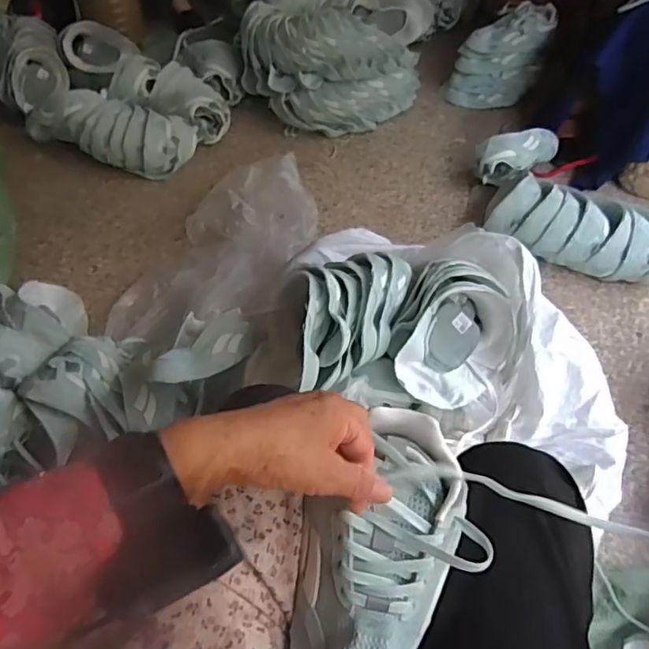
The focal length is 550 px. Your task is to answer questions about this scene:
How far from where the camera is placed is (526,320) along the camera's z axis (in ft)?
2.822

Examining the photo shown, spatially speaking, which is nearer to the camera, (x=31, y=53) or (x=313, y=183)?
(x=313, y=183)

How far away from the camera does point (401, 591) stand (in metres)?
0.395

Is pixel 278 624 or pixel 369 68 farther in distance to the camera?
pixel 369 68

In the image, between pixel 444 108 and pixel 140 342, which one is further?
pixel 444 108

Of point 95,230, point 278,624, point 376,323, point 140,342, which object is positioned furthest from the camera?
point 95,230

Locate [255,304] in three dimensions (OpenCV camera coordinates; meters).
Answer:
(-0.132, -0.040, 1.034)

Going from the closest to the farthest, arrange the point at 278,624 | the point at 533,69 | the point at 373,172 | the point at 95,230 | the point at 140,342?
the point at 278,624 → the point at 140,342 → the point at 95,230 → the point at 373,172 → the point at 533,69

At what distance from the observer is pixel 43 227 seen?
1258 millimetres

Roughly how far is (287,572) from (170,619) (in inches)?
3.45

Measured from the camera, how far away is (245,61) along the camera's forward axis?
58.80 inches

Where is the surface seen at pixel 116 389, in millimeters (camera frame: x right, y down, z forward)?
(-333, 102, 876)

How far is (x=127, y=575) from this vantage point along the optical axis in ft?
0.982

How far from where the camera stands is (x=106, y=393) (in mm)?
861

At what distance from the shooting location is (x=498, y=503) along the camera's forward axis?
444 mm

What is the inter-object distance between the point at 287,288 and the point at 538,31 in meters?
1.195

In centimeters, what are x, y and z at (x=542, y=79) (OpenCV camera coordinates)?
(67.1, -76.1, 166.7)

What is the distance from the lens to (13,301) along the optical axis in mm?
960

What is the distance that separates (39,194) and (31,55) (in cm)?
53.5

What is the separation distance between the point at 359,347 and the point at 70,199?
36.68 inches

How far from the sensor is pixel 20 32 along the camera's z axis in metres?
1.620

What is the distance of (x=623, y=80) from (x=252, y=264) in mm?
939

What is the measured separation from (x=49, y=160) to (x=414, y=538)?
4.750 feet
